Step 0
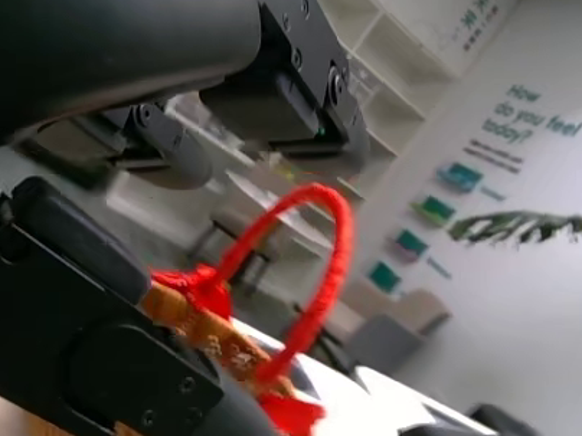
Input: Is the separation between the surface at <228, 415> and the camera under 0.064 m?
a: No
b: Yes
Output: a
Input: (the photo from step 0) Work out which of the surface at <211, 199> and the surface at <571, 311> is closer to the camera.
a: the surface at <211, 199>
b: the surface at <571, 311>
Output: b
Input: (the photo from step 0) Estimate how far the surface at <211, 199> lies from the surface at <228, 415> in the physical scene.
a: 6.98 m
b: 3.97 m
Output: b
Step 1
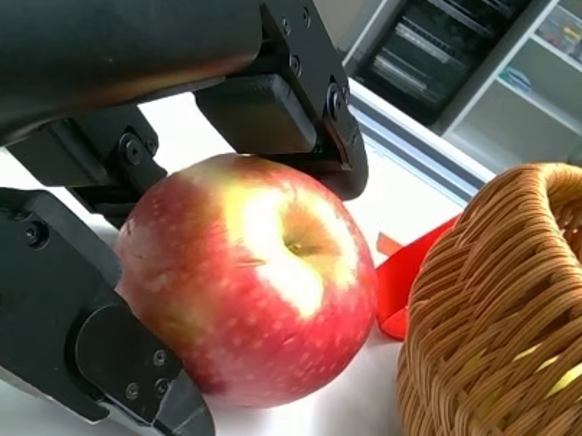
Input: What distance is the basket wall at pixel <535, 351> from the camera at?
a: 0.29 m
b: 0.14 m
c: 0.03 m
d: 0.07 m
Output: b
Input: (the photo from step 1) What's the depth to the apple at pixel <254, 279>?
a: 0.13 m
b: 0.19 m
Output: a
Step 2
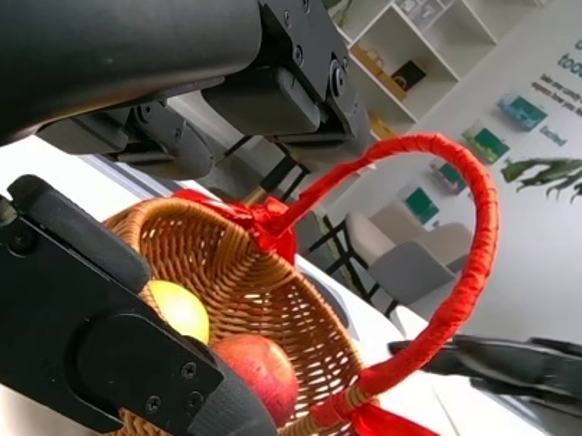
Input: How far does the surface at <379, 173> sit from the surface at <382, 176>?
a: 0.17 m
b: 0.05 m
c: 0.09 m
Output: b
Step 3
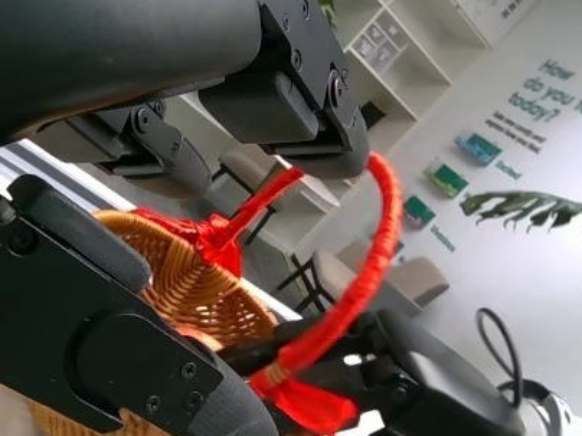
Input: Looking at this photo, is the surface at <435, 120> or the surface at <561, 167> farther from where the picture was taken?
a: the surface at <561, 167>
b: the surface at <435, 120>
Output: b
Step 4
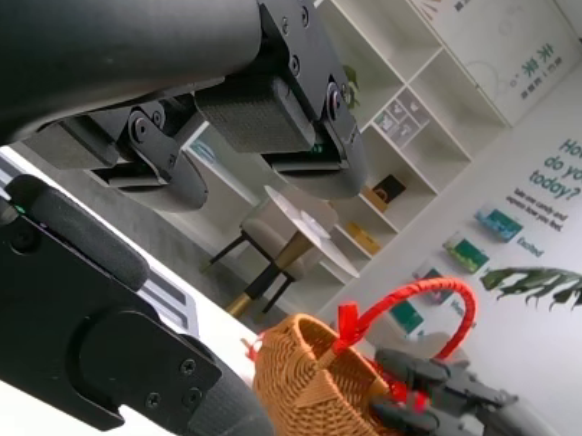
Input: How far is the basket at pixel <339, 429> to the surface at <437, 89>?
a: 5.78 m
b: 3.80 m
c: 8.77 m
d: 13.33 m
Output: b
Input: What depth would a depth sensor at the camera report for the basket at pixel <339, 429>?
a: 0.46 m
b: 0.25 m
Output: a
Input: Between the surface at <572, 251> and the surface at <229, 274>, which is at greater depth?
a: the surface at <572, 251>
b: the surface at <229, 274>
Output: b
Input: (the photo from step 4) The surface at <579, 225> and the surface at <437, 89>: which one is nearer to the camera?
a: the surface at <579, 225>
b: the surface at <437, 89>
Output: a
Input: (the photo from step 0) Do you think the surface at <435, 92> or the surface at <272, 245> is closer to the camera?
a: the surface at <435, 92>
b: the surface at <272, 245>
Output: b
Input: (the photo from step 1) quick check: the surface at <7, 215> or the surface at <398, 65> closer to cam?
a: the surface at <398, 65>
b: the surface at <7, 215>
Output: b
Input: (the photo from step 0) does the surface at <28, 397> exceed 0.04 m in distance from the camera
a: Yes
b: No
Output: a
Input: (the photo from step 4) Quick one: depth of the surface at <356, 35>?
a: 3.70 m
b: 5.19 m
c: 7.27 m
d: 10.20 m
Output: a
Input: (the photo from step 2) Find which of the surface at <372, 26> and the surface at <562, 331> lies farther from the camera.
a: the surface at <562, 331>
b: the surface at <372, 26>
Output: b
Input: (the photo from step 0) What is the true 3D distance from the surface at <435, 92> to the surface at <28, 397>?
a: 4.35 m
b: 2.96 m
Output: a
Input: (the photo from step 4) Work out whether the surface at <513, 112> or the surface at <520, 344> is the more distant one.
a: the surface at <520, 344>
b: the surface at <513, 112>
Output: b
